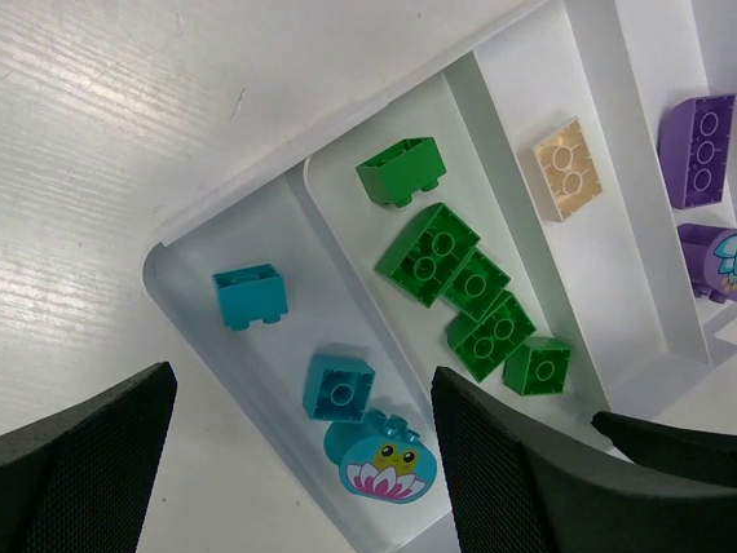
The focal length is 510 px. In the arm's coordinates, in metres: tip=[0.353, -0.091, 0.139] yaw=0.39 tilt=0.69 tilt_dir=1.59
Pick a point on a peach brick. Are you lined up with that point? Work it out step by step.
Peach brick: at (566, 168)
Spot straight below the gripper: (251, 302)
Offset right in the picture ≈ 0.179 m
Offset up in the picture ≈ 0.066 m
Picture right, in the arm's axes = (cos(yaw), sin(yaw)) = (cos(0.39), sin(0.39)) = (0.925, 0.380)
Picture up, in the arm's axes = (-sin(yaw), cos(yaw)) = (-0.380, 0.925)
Move = offset right * picture right + offset up * picture up = 0.179 * (0.925, 0.380) + 0.066 * (-0.380, 0.925) = (0.140, 0.129) m
Target = tip + move = (0.353, -0.091) + (0.140, 0.129) = (0.493, 0.038) m
Length of the move = sqrt(0.140^2 + 0.129^2) = 0.190 m
Lined up (within 0.02 m)? 0.190 >= 0.02, so no
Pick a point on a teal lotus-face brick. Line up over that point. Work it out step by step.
Teal lotus-face brick: at (382, 459)
Spot straight below the gripper: (251, 302)
Offset right in the picture ≈ 0.072 m
Offset up in the picture ≈ -0.096 m
Picture right, in the arm's axes = (cos(yaw), sin(yaw)) = (cos(0.39), sin(0.39)) = (0.925, 0.380)
Picture up, in the arm's axes = (-sin(yaw), cos(yaw)) = (-0.380, 0.925)
Move = offset right * picture right + offset up * picture up = 0.072 * (0.925, 0.380) + (-0.096) * (-0.380, 0.925) = (0.103, -0.061) m
Target = tip + move = (0.353, -0.091) + (0.103, -0.061) = (0.456, -0.152) m
Length of the move = sqrt(0.103^2 + (-0.061)^2) = 0.120 m
Lined up already (within 0.02 m)? 0.120 >= 0.02, so no
